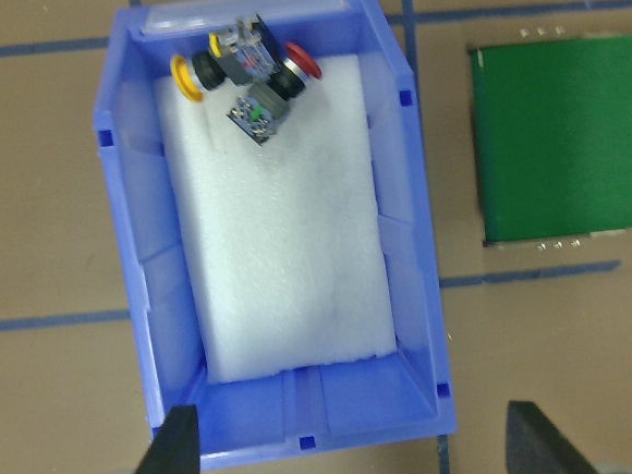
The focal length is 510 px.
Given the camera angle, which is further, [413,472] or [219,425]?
[413,472]

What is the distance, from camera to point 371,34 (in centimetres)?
36.4

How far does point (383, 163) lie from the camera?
39.4 centimetres

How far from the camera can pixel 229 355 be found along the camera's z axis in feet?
1.45

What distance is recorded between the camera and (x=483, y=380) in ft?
1.61

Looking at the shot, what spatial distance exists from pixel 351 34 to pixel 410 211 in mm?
166

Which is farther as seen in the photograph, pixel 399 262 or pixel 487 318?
pixel 487 318

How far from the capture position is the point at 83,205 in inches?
17.70

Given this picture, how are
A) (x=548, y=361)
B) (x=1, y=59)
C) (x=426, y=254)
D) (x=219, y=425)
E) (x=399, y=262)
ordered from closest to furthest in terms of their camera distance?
(x=426, y=254) < (x=219, y=425) < (x=399, y=262) < (x=1, y=59) < (x=548, y=361)

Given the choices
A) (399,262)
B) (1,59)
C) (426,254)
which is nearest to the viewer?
(426,254)

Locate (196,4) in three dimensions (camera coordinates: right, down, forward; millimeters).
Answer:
(-91, -178, 387)

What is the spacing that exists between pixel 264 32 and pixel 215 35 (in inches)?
1.47

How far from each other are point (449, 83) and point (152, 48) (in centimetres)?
25.4

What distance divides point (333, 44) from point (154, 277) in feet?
0.77

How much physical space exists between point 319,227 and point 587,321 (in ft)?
0.91

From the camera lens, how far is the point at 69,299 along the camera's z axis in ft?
1.51

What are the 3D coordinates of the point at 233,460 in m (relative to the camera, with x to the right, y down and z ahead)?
(-0.054, 0.146, 0.332)

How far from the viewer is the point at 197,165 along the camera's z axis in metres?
0.43

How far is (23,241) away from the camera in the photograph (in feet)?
1.48

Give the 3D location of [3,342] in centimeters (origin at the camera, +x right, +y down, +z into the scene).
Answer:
(-28.6, 9.7, 46.3)

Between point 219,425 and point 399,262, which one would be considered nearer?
point 219,425

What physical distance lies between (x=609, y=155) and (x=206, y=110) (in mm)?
329

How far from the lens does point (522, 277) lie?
48.1 cm
